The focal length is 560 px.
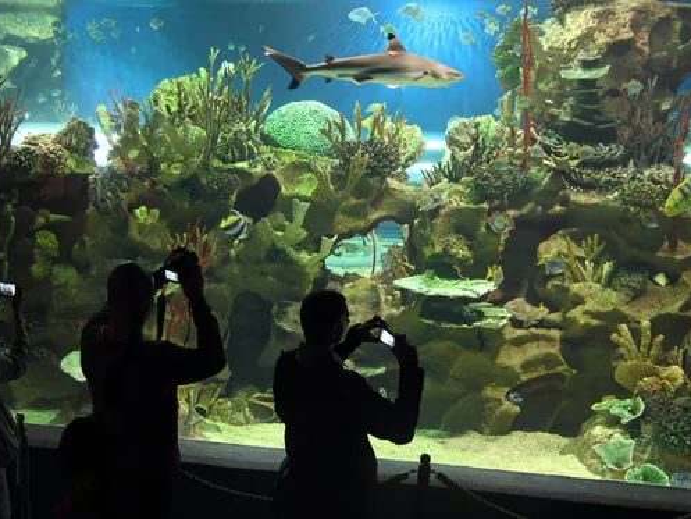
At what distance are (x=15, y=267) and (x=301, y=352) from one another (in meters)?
6.29

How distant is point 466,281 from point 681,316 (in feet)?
9.02

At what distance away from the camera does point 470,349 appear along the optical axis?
23.8 feet

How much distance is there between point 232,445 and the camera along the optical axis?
10.1ft

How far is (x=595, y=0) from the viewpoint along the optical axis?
886 cm

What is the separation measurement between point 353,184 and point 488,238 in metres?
1.95

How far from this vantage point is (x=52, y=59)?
24.1m

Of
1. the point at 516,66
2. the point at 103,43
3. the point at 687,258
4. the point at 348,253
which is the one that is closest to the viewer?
the point at 687,258

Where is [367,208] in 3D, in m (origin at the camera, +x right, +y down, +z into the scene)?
(0.31, -0.72, 7.91)

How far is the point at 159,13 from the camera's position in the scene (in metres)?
23.9

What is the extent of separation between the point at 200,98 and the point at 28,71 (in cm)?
2056

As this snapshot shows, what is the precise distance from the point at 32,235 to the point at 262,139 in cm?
339

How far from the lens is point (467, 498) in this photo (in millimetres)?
2685

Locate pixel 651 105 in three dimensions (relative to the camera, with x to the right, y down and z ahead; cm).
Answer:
(437, -221, 816)

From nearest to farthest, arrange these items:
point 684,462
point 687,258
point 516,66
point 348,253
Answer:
point 684,462 → point 687,258 → point 516,66 → point 348,253

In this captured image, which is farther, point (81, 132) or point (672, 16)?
point (672, 16)

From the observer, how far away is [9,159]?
676 cm

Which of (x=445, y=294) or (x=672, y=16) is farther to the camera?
(x=672, y=16)

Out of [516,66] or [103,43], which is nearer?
[516,66]

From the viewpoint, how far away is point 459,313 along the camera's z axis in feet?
23.3

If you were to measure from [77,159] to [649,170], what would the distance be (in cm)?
751

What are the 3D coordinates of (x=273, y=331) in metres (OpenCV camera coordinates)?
(-0.99, 0.99, 7.69)

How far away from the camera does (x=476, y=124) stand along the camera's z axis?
8.74m
